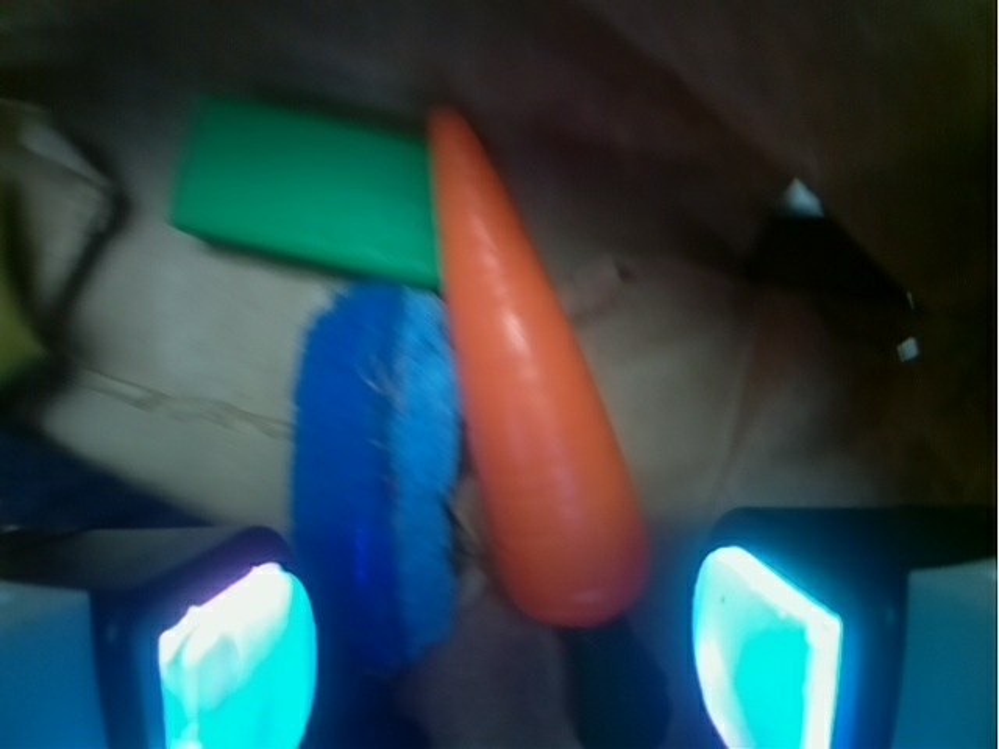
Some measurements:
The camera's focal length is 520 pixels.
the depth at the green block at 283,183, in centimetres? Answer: 10.3 cm
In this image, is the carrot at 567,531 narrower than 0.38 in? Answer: no
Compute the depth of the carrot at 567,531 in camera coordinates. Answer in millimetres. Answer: 90 mm
